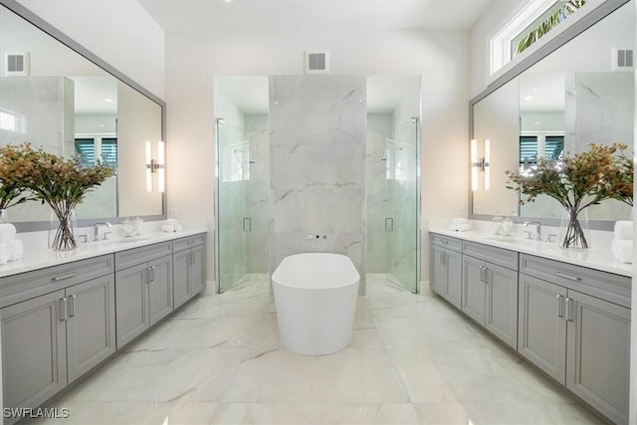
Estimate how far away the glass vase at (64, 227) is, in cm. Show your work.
Opposite edges: (65, 210), (65, 251)
Actual span ≈ 29.6 cm
Span in pixels = 251 - 210 = 41 px
Focal length ≈ 290 px
Distance from the camera = focal length × actual span / span in pixels = 290 × 29.6 / 41 = 209.4 cm
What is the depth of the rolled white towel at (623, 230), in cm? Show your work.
Opposite edges: (623, 220), (623, 239)
Actual span ≈ 11.8 cm
Span in pixels = 239 - 220 = 19 px
Distance from the camera = focal length × actual span / span in pixels = 290 × 11.8 / 19 = 180.1 cm
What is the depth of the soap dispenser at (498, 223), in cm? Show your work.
Opposite edges: (499, 211), (495, 234)
Actual span ≈ 25.1 cm
Span in pixels = √((499 - 495)² + (234 - 211)²) = 23 px
Distance from the camera = focal length × actual span / span in pixels = 290 × 25.1 / 23 = 316.5 cm
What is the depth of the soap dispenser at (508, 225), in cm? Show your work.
Opposite edges: (507, 216), (507, 236)
Actual span ≈ 20.2 cm
Span in pixels = 236 - 216 = 20 px
Distance from the camera = focal length × actual span / span in pixels = 290 × 20.2 / 20 = 292.9 cm
